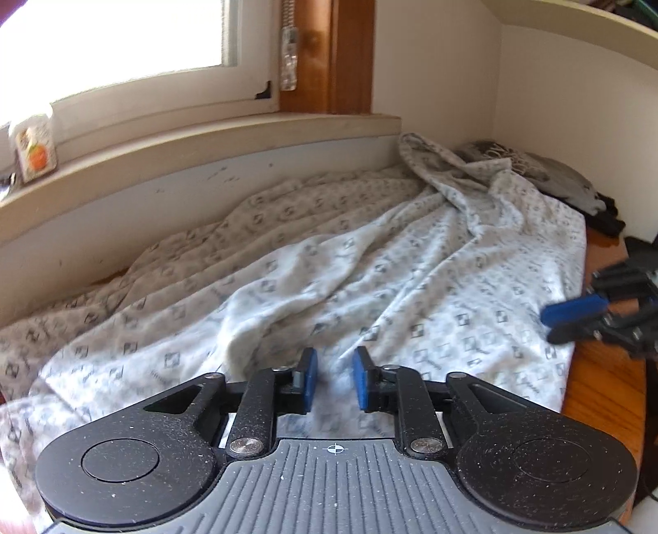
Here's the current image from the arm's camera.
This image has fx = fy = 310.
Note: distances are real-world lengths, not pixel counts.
Measured point to point, the point at <218, 314> and the point at <101, 259> are 15.9 cm apart.
The camera sees the point at <104, 447> at a depth of 4.6 cm.
Of the point at <101, 259> and the point at <331, 325>, the more remote from the camera is the point at <101, 259>.
The point at <325, 269> is at a depth of 23.0 cm.
